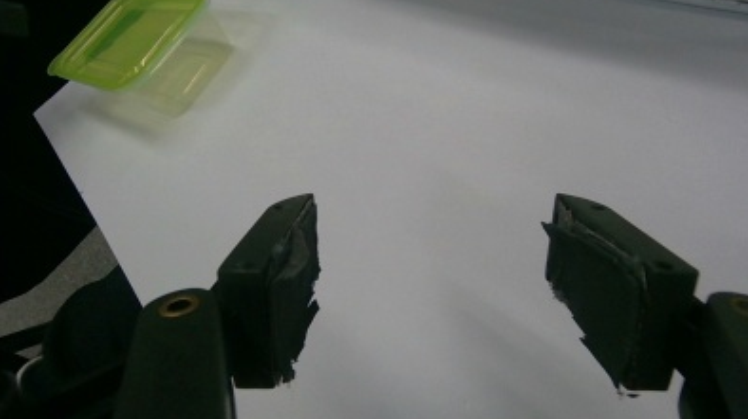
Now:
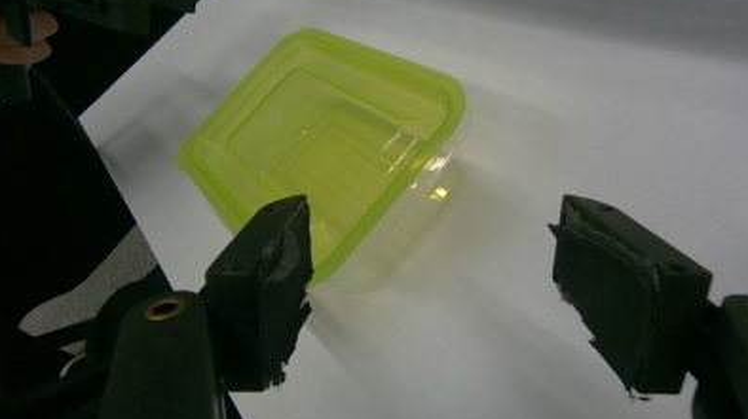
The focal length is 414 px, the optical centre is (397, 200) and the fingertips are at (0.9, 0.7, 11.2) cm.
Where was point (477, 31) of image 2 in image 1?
[447, 40]
